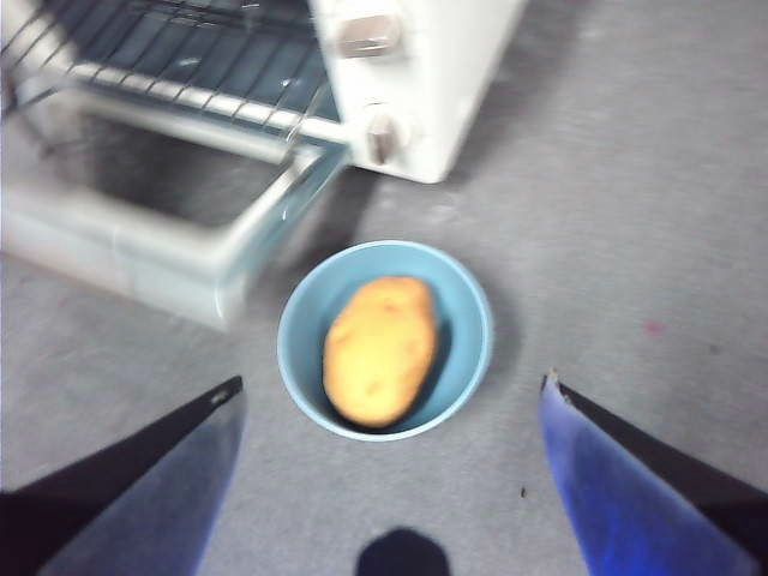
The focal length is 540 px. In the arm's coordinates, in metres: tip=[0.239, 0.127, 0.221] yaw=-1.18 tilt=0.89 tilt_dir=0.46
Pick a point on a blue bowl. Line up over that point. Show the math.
Blue bowl: at (324, 293)
Going straight down, the gripper lands at: (419, 509)
Offset right in the image ≈ -0.057 m
Offset up in the image ≈ 0.122 m
Image right, in the arm's axes = (cos(yaw), sin(yaw)) = (cos(-1.18), sin(-1.18)) = (0.381, -0.925)
Image up, in the arm's axes = (-sin(yaw), cos(yaw)) = (0.925, 0.381)
Move = offset right · image right + offset up · image up = -0.057 · (0.381, -0.925) + 0.122 · (0.925, 0.381) = (0.091, 0.099) m
Target = tip + move = (0.239, 0.127) + (0.091, 0.099) = (0.330, 0.226) m
Distance to move = √(0.091² + 0.099²) = 0.134 m
Lined up already (within 0.02 m)? 0.134 ≥ 0.02, so no
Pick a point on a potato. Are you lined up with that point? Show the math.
Potato: at (382, 336)
Going straight down, the gripper lands at: (419, 509)
Offset right in the image ≈ -0.017 m
Offset up in the image ≈ 0.082 m
Image right, in the arm's axes = (cos(yaw), sin(yaw)) = (cos(-1.18), sin(-1.18)) = (0.381, -0.925)
Image up, in the arm's axes = (-sin(yaw), cos(yaw)) = (0.925, 0.381)
Move = offset right · image right + offset up · image up = -0.017 · (0.381, -0.925) + 0.082 · (0.925, 0.381) = (0.069, 0.047) m
Target = tip + move = (0.239, 0.127) + (0.069, 0.047) = (0.308, 0.174) m
Distance to move = √(0.069² + 0.047²) = 0.083 m
Lined up (within 0.02 m)? 0.083 ≥ 0.02, so no
